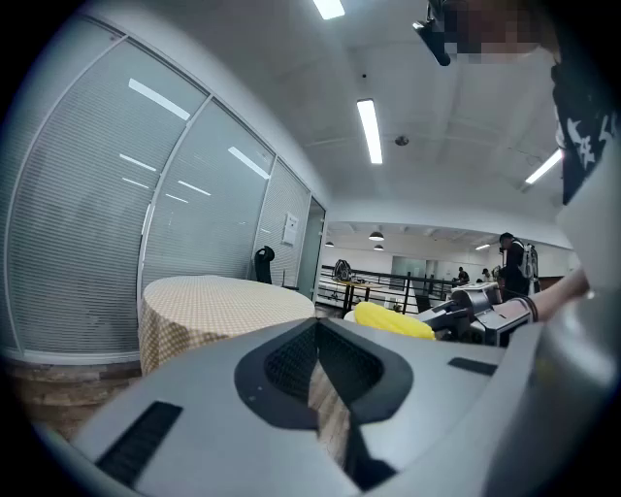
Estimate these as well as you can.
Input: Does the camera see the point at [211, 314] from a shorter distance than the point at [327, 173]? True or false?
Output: True
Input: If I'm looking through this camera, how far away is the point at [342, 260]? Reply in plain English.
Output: 9 feet from the camera.
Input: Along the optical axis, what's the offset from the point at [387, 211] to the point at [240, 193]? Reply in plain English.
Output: Just about -5 feet.
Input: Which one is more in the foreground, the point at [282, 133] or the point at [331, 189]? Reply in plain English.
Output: Should be the point at [282, 133].
